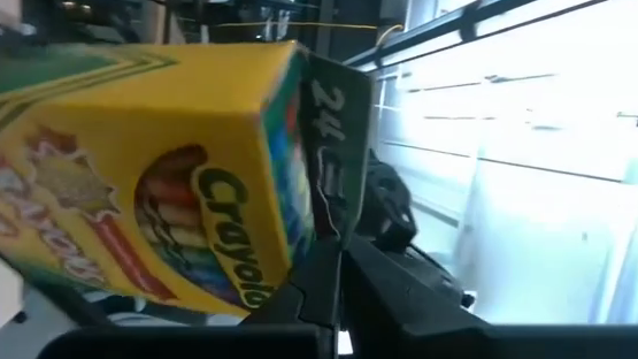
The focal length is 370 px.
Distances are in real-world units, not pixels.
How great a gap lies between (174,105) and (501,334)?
0.269ft

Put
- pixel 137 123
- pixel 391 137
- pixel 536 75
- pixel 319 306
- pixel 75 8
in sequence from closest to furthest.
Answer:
pixel 319 306 → pixel 137 123 → pixel 75 8 → pixel 536 75 → pixel 391 137

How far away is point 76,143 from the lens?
0.100 meters

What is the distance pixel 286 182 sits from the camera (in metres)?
0.098

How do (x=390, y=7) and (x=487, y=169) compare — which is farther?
(x=390, y=7)

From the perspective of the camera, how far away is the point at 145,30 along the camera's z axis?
5.165ft

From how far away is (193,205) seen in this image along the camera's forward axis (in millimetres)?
101

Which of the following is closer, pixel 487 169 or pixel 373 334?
pixel 373 334

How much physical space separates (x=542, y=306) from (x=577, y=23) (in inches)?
67.53

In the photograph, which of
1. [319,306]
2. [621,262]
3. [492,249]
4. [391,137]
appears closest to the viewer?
[319,306]

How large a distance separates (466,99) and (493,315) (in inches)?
68.84

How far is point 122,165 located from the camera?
10.0 centimetres

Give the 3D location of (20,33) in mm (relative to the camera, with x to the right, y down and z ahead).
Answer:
(-433, -211, 524)

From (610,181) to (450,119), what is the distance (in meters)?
1.577

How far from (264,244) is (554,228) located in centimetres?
268.2

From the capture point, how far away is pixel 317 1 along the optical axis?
15.923ft

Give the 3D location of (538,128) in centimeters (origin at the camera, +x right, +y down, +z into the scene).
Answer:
(142.1, -33.0, 244.3)

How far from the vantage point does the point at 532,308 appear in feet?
8.083

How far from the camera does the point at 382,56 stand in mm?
3257

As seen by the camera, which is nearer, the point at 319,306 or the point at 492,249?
the point at 319,306

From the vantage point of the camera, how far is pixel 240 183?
0.308 ft

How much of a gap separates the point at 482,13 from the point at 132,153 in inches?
90.89

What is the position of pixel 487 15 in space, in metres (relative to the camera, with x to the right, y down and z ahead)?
(0.888, -0.862, 1.984)
